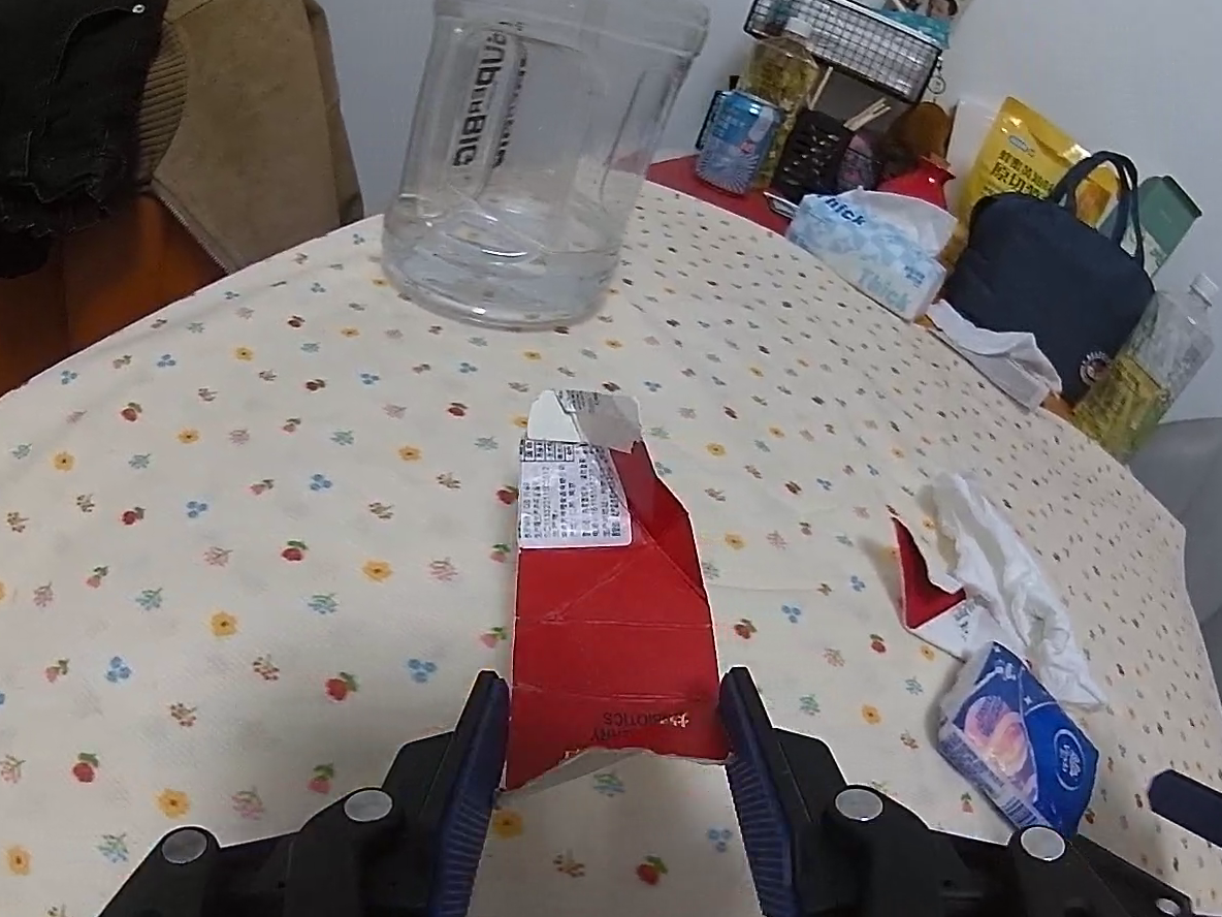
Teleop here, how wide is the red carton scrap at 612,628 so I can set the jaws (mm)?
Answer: 44 mm
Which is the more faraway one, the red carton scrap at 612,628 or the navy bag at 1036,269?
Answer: the navy bag
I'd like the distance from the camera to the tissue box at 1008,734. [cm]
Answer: 18.3 cm
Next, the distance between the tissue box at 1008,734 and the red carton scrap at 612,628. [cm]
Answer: 15.4 cm
